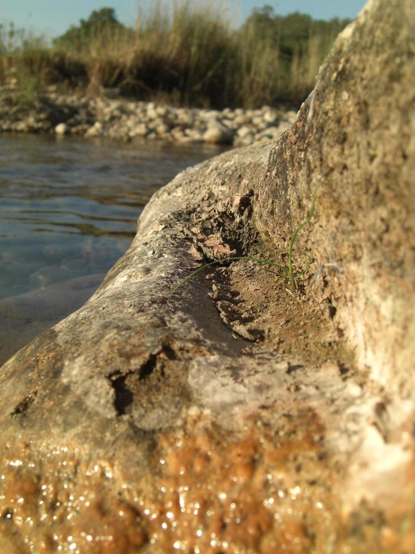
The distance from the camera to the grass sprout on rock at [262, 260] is 13.5 in.
